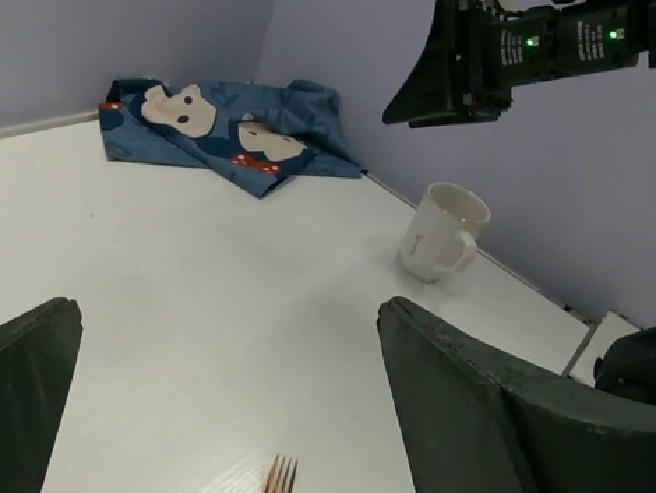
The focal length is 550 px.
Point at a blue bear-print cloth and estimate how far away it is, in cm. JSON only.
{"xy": [260, 134], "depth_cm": 89.9}
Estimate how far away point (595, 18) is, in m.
0.404
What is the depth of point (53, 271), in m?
0.563
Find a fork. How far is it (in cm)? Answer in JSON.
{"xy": [281, 478], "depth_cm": 45.8}
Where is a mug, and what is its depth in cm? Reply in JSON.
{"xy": [438, 247], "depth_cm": 67.4}
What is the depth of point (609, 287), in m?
0.767
